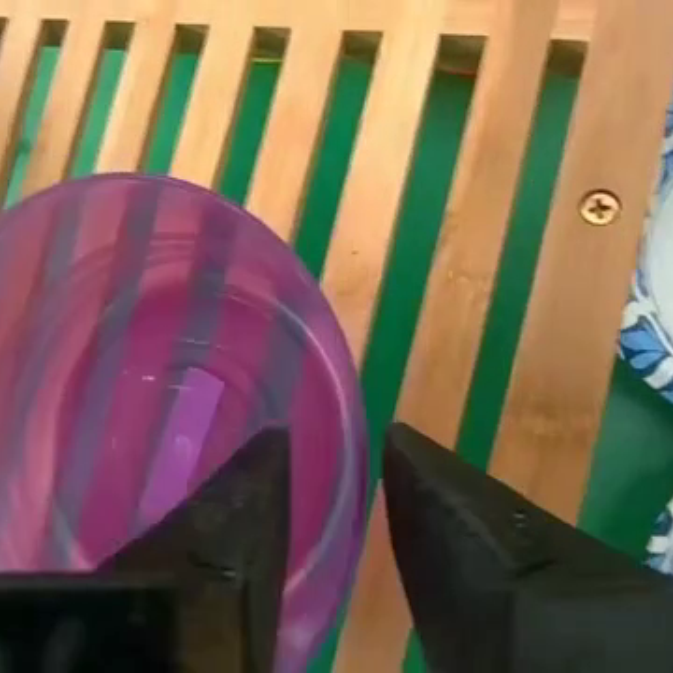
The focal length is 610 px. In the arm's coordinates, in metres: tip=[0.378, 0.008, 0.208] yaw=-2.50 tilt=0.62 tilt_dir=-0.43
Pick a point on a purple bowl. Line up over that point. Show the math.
Purple bowl: pixel (124, 335)
Spot straight below the gripper: (383, 451)
Offset right in the image: about -0.047 m
Offset up in the image: about 0.024 m
Image right, in the arm's axes = (cos(yaw), sin(yaw)) = (cos(-2.50), sin(-2.50)) = (-0.801, -0.598)
Image up, in the arm's axes = (-sin(yaw), cos(yaw)) = (0.598, -0.801)
Move = offset right * image right + offset up * image up = -0.047 * (-0.801, -0.598) + 0.024 * (0.598, -0.801) = (0.052, 0.009) m
Target = tip + move = (0.378, 0.008) + (0.052, 0.009) = (0.430, 0.017) m
Distance to move = sqrt(0.052^2 + 0.009^2) = 0.053 m
Lined up to begin with (within 0.02 m)? 0.053 >= 0.02, so no
